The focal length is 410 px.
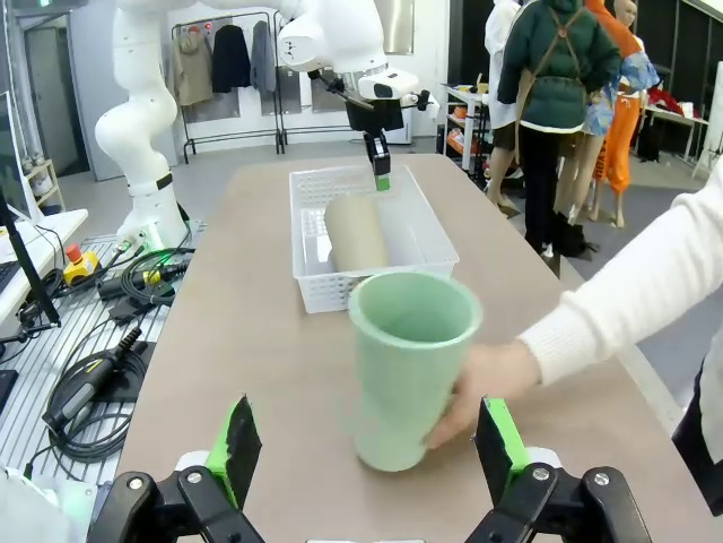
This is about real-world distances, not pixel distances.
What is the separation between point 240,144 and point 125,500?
4237mm

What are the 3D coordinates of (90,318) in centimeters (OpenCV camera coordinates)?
(-59.3, 6.8, 74.9)

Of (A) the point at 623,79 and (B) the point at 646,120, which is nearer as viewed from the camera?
(A) the point at 623,79

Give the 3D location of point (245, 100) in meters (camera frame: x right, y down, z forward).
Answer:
(-1.153, -1.819, 3.589)

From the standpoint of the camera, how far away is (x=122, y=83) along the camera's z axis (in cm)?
70.5

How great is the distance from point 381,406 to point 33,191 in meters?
3.428

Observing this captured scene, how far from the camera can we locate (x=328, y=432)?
1.281 ft

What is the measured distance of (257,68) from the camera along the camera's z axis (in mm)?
3341

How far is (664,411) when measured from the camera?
4.263 ft

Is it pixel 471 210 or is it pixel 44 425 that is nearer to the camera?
pixel 44 425

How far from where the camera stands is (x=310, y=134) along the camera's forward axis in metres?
3.901

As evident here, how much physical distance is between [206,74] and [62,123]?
2.144 meters

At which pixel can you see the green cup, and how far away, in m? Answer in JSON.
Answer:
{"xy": [409, 362], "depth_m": 0.250}

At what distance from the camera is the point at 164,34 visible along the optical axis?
2993 mm

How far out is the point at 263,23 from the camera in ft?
10.093

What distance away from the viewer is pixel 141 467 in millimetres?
344

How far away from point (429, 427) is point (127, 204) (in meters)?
3.423

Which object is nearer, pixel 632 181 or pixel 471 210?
pixel 471 210
